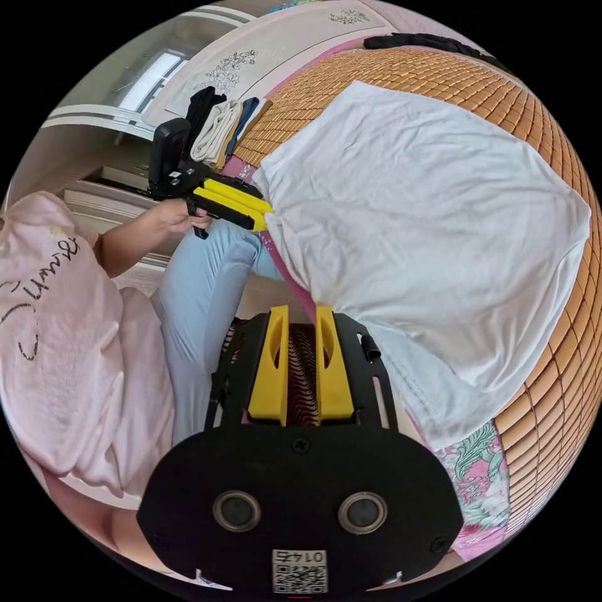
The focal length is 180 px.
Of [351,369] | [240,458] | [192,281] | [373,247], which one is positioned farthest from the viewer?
[192,281]

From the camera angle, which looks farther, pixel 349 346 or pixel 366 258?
pixel 366 258

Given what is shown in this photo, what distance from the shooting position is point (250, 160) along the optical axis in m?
0.326

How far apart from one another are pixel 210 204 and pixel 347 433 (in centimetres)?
23.0

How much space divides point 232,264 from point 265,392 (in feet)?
0.968

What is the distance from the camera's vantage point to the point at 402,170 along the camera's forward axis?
131 millimetres

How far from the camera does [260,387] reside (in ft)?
0.218

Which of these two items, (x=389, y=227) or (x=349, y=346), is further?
(x=389, y=227)

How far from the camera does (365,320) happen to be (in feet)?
0.489

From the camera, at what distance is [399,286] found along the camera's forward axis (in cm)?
13.0

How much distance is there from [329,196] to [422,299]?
0.151m

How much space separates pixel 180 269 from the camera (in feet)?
0.897

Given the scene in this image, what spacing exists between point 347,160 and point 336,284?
16.2cm

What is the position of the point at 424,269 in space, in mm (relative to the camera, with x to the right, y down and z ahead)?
(97, -30, 118)

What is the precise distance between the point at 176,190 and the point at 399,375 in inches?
11.52

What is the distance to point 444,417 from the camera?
94mm

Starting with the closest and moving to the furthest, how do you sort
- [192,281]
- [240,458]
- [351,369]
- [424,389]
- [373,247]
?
[240,458] < [351,369] < [424,389] < [373,247] < [192,281]

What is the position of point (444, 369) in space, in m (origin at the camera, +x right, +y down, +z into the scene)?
(0.107, 0.047, 0.102)

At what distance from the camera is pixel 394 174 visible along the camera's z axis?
13.6 cm

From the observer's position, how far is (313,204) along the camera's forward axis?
193mm

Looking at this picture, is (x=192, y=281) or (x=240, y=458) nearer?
(x=240, y=458)

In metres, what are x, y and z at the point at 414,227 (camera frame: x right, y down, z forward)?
(0.096, -0.069, 0.125)
